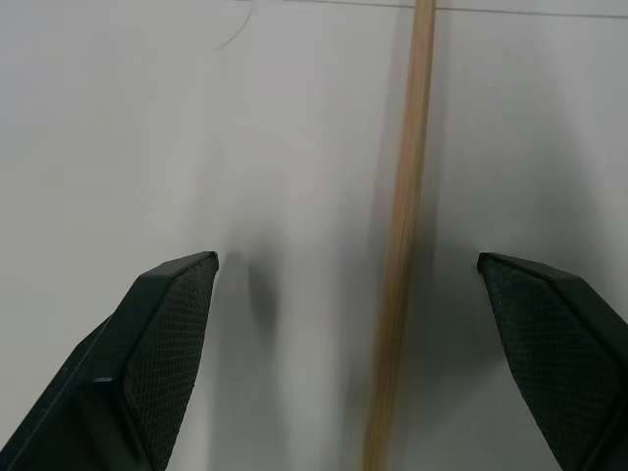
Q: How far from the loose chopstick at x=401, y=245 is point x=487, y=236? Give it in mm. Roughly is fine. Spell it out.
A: Twenty-three millimetres
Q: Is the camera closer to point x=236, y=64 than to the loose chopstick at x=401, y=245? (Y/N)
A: N
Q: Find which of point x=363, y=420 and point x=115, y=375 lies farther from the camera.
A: Point x=363, y=420
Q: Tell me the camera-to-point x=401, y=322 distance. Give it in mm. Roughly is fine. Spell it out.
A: Ninety-six millimetres
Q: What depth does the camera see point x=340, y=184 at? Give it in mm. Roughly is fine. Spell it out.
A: One hundred ten millimetres
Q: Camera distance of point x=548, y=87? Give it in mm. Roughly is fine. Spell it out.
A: One hundred fifteen millimetres
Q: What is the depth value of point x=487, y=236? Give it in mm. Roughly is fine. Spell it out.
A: One hundred two millimetres
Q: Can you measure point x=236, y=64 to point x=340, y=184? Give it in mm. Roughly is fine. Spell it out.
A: Fifty-seven millimetres
